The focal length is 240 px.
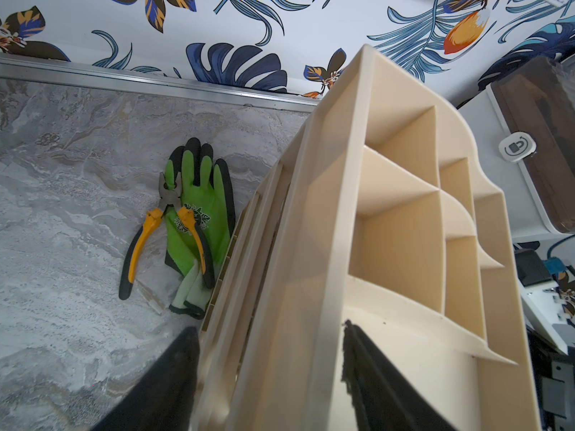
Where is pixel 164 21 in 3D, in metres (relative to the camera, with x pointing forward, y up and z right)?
(0.332, 0.269, -0.183)

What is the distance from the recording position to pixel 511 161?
51.0 centimetres

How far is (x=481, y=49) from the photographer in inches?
20.20

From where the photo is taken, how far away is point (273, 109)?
458mm

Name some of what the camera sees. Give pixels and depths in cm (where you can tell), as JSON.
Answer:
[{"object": "glove", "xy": [209, 194], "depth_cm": 34.7}, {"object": "box", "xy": [549, 141], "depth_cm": 48.1}, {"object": "organizer", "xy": [392, 238]}]

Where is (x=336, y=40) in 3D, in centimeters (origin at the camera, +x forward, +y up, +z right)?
(42.3, 29.4, 8.7)

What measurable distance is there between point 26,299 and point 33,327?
29 mm

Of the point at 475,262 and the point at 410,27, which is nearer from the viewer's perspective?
the point at 475,262

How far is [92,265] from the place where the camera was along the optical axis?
27.9 centimetres

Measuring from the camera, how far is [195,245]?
0.320 metres

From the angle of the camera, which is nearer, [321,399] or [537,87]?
[321,399]

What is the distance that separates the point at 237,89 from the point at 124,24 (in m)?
0.191

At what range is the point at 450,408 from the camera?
0.153 m

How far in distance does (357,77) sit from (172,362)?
0.134 metres

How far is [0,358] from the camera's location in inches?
9.01

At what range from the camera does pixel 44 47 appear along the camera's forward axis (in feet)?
1.067

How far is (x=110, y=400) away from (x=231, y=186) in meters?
0.279

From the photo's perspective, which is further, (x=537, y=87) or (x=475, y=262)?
(x=537, y=87)
